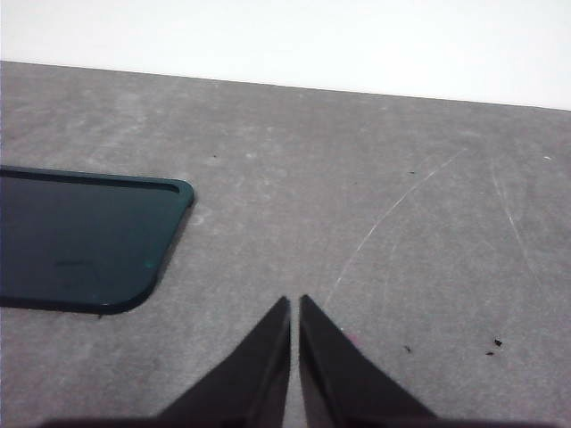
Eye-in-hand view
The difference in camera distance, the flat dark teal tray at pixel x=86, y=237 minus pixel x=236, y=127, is -21cm.
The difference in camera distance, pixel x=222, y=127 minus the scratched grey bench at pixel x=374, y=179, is 8cm.
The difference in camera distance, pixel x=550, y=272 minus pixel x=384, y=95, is -36cm.
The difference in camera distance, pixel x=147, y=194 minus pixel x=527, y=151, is -17cm.
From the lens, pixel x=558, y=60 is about 65cm away.
